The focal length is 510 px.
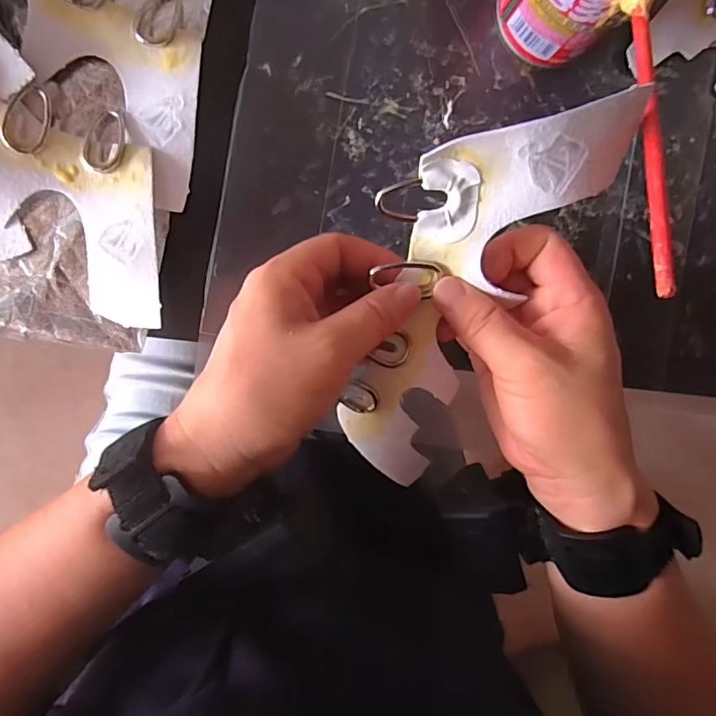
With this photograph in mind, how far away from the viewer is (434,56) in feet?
0.921

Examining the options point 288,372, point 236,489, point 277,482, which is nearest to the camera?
point 288,372

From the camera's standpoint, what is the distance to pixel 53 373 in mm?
1011

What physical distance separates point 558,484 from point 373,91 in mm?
225

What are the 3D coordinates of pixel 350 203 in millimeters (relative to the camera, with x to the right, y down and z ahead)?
(-5, -87, 281)

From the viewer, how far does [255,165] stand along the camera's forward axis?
263 millimetres

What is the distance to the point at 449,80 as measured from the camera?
283mm

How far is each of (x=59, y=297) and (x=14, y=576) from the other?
13.6 centimetres

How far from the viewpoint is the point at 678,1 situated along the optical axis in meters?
0.292

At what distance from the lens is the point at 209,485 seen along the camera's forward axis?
18.7 centimetres

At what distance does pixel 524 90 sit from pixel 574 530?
23.9 cm

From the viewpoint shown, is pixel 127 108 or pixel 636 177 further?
pixel 636 177

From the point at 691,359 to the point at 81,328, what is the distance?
35.5 centimetres

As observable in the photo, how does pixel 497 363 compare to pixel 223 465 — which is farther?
pixel 497 363

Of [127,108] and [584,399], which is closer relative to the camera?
[584,399]

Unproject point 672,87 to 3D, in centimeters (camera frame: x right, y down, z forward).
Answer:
(18.6, -16.1, 30.0)

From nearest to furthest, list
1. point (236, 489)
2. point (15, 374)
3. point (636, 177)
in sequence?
point (236, 489)
point (636, 177)
point (15, 374)

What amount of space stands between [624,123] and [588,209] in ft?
0.354

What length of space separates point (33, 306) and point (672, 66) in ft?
1.264

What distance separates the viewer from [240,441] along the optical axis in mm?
182

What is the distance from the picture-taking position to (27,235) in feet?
0.833

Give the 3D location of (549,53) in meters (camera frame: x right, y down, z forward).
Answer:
(0.105, -0.167, 0.275)

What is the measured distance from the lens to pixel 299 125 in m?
0.269
